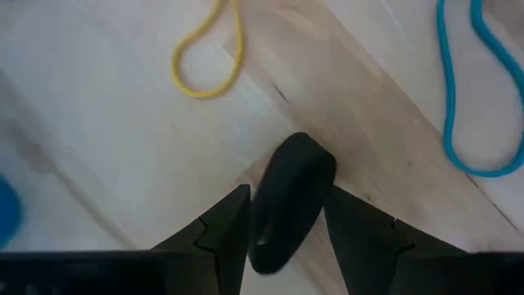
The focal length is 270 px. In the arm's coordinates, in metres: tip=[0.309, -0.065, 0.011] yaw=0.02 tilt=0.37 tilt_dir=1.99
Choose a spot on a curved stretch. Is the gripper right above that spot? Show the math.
Curved stretch: at (490, 40)
Spot straight below the gripper: (288, 196)
Error right in the image ≈ 0.082 m
Error up in the image ≈ 0.063 m
Image right, in the arm's axes = (cos(yaw), sin(yaw)) = (cos(0.02), sin(0.02)) = (1.000, 0.020)
Image up, in the arm's axes = (-sin(yaw), cos(yaw)) = (-0.020, 1.000)
Move = error right * image right + error up * image up = 0.082 * (1.000, 0.020) + 0.063 * (-0.020, 1.000) = (0.081, 0.065) m
Target = tip + move = (0.309, -0.065) + (0.081, 0.065) = (0.390, 0.000) m
Distance to move = sqrt(0.081^2 + 0.065^2) = 0.104 m
Lined up (within 0.02 m)? 0.104 >= 0.02, so no
